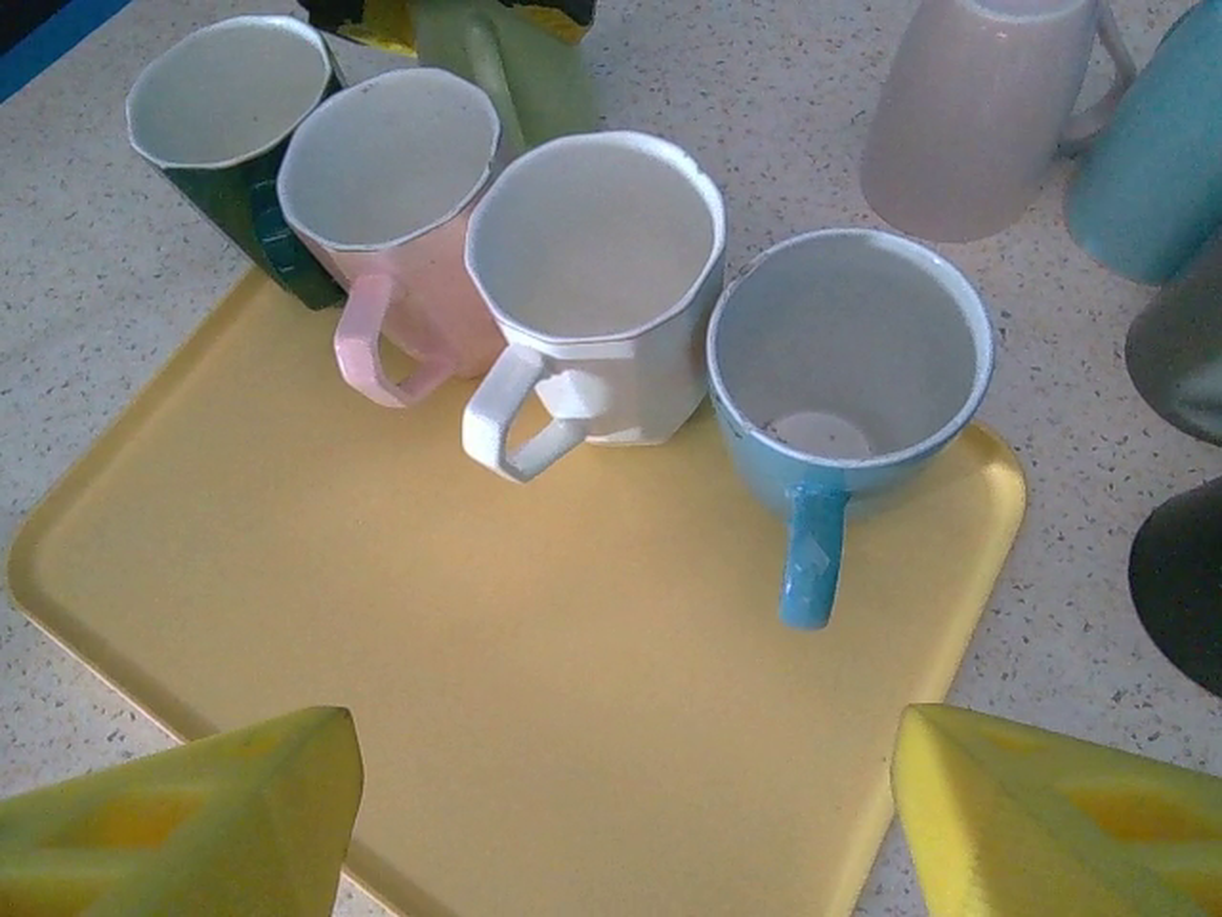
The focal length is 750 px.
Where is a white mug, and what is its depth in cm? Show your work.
Pixel: (592, 268)
Opposite edges: (593, 443), (596, 133)
Size in the image = √((596 - 593)² + (443 - 133)²) = 310 px
Actual size ≈ 11.2 cm
Distance = focal length · actual size / size in the image = 750 · 11.2 / 310 = 27.1 cm
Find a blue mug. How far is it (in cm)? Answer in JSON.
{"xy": [850, 363], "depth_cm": 27.4}
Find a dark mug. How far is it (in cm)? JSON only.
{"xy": [220, 106], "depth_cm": 30.7}
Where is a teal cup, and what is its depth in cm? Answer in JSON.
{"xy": [1165, 155], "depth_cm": 28.9}
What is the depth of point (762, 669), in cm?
28.5
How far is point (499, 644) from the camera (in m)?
0.302
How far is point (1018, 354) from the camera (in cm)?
32.6
